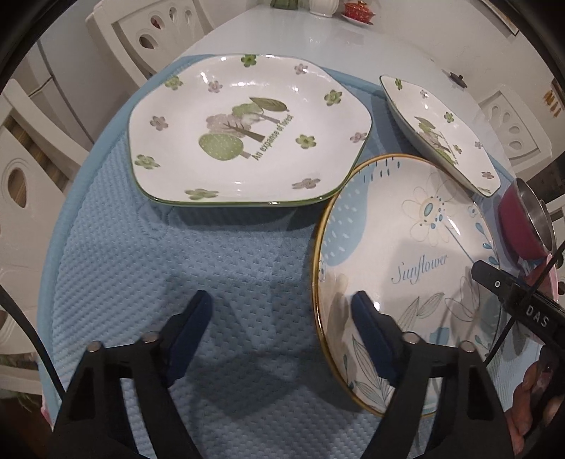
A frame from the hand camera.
Depth estimate for the blue mat at column 226, row 268, please. Use m. A rough figure will do. Leave out the unit.
0.12

Depth reading at the spot at pixel column 446, row 200, in m? A rough figure will do. Leave out the unit.
0.15

Okay, the spot at pixel column 278, row 134 versus the spot at pixel column 373, row 89: which one's closer to the camera?
spot at pixel column 278, row 134

